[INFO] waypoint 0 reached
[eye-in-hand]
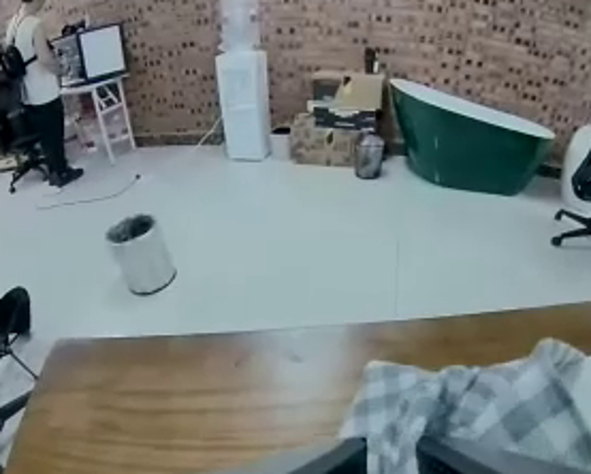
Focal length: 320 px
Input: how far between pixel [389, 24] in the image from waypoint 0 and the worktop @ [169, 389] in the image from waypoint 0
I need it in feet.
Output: Roughly 9 ft.
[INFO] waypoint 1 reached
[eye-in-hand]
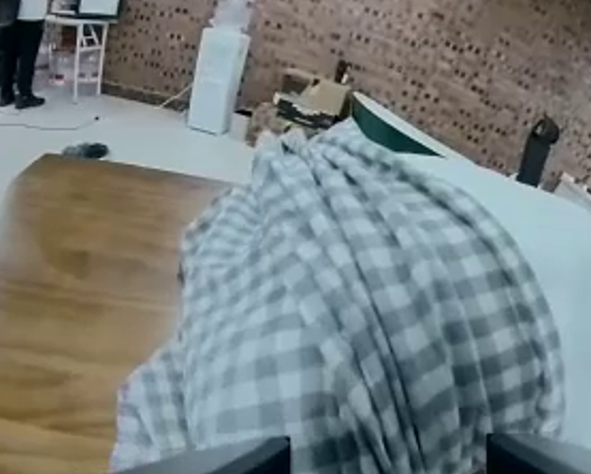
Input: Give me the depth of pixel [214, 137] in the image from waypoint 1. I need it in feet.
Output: Maybe 9 ft.
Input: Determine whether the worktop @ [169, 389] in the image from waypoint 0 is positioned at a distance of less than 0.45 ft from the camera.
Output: No.
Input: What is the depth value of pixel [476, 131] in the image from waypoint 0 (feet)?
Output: It's about 6 ft away.
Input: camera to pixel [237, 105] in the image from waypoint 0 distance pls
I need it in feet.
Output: About 8 ft from the camera.
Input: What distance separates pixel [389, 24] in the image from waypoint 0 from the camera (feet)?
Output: Close to 8 ft.
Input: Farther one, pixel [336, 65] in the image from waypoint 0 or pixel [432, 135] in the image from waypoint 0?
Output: That would be pixel [336, 65] in the image from waypoint 0.
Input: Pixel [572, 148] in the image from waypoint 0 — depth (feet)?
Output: Roughly 7 ft from the viewpoint.
